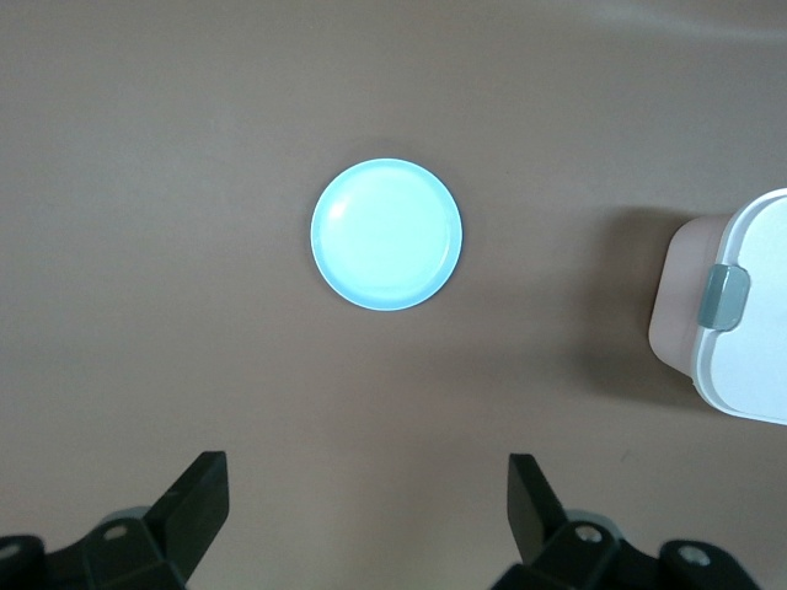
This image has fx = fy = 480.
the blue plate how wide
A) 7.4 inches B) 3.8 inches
A)
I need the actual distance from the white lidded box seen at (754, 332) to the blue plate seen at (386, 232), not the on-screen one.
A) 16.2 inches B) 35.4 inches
A)
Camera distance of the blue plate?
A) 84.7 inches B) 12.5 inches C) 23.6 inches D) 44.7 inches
C)
